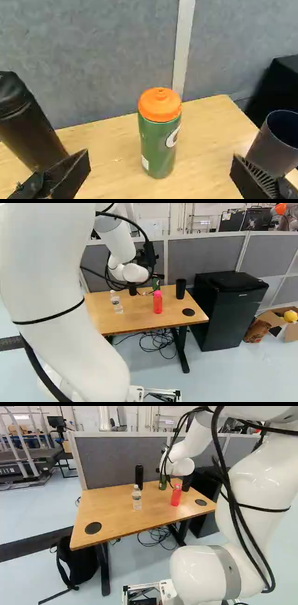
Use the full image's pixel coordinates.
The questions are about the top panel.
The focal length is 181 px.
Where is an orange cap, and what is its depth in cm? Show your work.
Pixel: (160, 105)
Edge pixels: (137, 104), (181, 104)
Apparent span = 181 - 137 = 44 px
Actual span ≈ 6.8 cm
Depth = focal length × actual span / apparent span = 181 × 6.8 / 44 = 28.0 cm
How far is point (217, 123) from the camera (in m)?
0.540
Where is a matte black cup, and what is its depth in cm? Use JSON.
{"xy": [275, 151], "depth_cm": 29.9}
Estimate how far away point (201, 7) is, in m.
0.437
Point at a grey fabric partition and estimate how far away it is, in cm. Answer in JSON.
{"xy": [53, 1], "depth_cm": 33.7}
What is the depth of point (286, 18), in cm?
54.1
